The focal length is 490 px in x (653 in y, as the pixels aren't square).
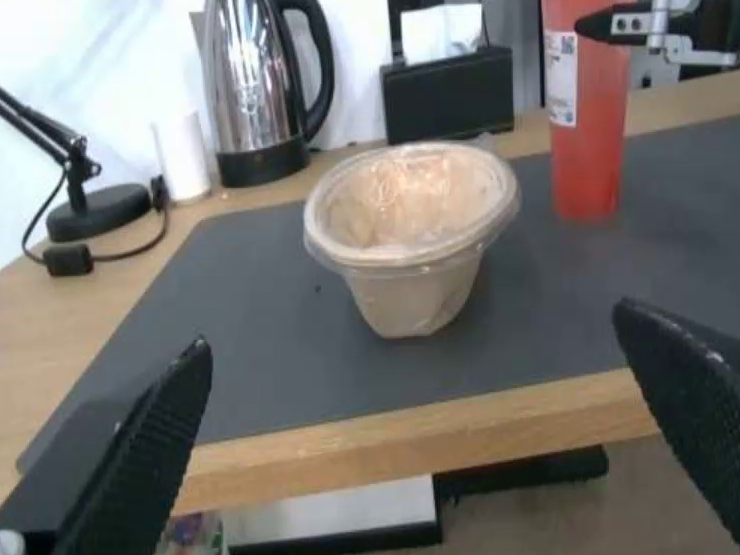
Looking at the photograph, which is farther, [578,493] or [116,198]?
[578,493]

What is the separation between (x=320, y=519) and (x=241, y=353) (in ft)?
3.264

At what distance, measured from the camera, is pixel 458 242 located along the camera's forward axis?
26.5cm

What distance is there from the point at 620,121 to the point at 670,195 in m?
0.086

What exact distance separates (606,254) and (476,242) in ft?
0.548

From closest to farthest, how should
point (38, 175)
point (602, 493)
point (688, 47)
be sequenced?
point (688, 47) → point (38, 175) → point (602, 493)

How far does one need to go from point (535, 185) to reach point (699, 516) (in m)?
1.025

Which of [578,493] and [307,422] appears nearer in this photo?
[307,422]

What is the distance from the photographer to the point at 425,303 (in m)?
0.302

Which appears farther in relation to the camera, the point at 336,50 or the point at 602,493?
the point at 602,493

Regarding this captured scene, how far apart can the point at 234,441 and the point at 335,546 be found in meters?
1.058

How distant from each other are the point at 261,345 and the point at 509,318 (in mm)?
180

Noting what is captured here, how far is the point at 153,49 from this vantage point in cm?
86.0

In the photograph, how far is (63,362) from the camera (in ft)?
1.303

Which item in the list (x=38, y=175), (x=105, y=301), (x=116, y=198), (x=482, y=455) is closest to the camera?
(x=482, y=455)

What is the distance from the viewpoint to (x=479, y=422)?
25.5cm

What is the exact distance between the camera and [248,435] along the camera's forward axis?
0.280 meters

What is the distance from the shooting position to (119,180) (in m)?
0.930

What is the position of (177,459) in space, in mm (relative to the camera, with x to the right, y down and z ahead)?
(-42, 30, 104)

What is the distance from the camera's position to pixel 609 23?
14.37 inches

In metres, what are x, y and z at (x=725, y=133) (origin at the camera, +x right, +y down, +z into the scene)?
(0.424, -0.129, 0.579)

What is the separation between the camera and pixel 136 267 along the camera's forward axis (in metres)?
0.549

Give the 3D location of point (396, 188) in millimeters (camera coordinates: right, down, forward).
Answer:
(23, -58, 429)
